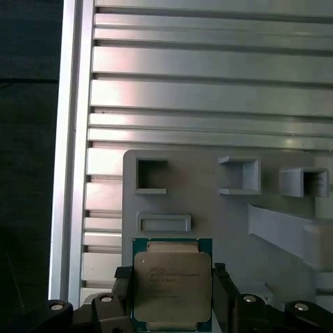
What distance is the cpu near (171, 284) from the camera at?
About 149 millimetres
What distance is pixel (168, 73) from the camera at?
About 323 millimetres
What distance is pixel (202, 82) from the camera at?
About 328 millimetres
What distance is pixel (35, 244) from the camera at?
About 1130 millimetres
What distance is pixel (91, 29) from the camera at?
About 320 millimetres
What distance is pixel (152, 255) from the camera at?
About 151 millimetres
